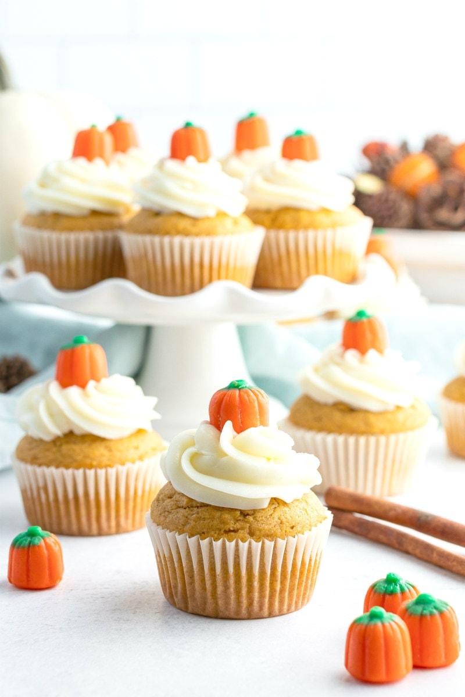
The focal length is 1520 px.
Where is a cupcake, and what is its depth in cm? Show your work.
Position in the image: (238, 514)
Edges: (236, 380), (240, 617)
Size in the image = √((240 − 236)² + (617 − 380)²) = 237 px
Actual size ≈ 8.9 cm
Distance = focal length × actual size / size in the image = 1520 × 8.9 / 237 = 57.1 cm
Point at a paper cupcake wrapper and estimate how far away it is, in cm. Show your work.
Position in the image: (238, 572)
Edges: (158, 572), (317, 572)
Size in the image = 317 − 158 = 159 px
Actual size ≈ 6.0 cm
Distance = focal length × actual size / size in the image = 1520 × 6.0 / 159 = 57.4 cm
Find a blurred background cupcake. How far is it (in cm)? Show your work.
Position in the image: (189, 223)
Edges: (185, 293), (195, 126)
Size in the image = √((195 − 185)² + (293 − 126)²) = 167 px
Actual size ≈ 8.2 cm
Distance = focal length × actual size / size in the image = 1520 × 8.2 / 167 = 74.6 cm
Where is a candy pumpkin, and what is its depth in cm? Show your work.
Position in the image: (378, 647)
Edges: (375, 606), (380, 682)
Size in the image = √((380 − 375)² + (682 − 606)²) = 76 px
Actual size ≈ 2.6 cm
Distance = focal length × actual size / size in the image = 1520 × 2.6 / 76 = 52.0 cm
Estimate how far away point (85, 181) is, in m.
0.77
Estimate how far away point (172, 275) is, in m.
0.75
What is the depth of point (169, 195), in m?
0.73
